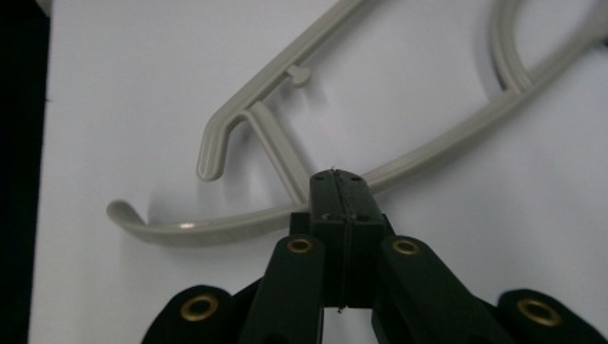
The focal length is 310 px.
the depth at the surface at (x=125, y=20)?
The surface at (x=125, y=20) lies at roughly 0.19 m from the camera.

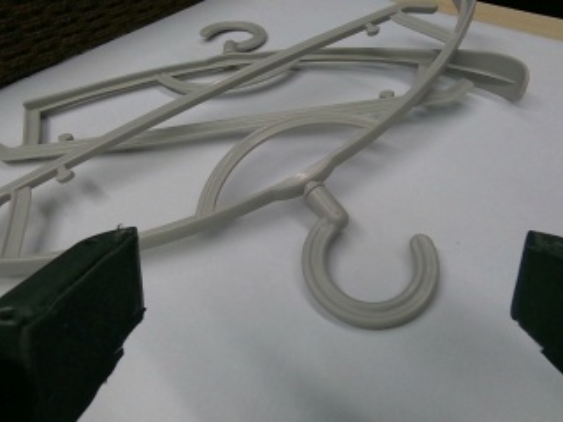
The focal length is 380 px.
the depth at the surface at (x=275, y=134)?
The surface at (x=275, y=134) lies at roughly 0.26 m from the camera.

